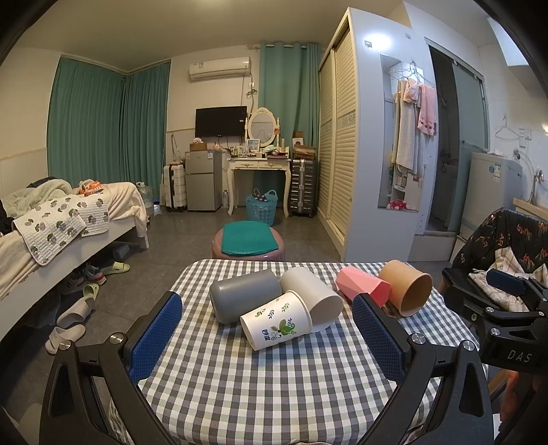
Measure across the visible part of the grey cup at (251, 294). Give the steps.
Real size: about 10.5 cm
Edges: (212, 305), (280, 287)
Size in pixels = sqrt((280 - 212)^2 + (305 - 287)^2) = 70 px
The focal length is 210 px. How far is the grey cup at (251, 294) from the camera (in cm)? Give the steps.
Distance = focal length * real size / size in pixels = 210 * 10.5 / 70 = 31.5 cm
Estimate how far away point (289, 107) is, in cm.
241.7
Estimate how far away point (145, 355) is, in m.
0.066
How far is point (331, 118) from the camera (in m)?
1.842
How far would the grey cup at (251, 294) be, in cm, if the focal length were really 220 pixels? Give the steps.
Distance = focal length * real size / size in pixels = 220 * 10.5 / 70 = 33.0 cm
